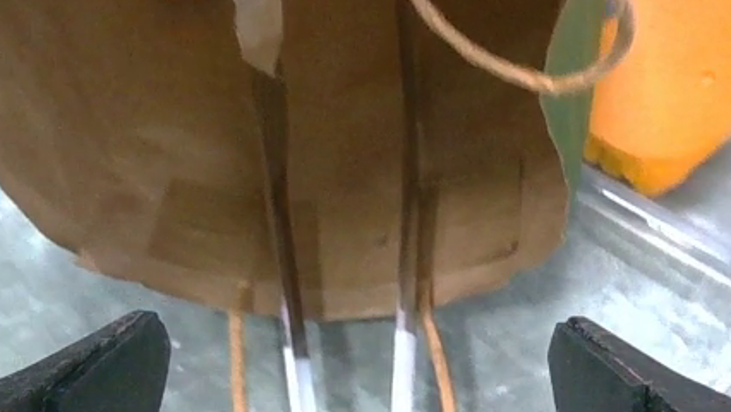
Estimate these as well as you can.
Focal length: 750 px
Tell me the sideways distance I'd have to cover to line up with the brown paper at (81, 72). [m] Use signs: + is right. -0.111
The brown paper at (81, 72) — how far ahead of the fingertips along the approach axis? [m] 0.149
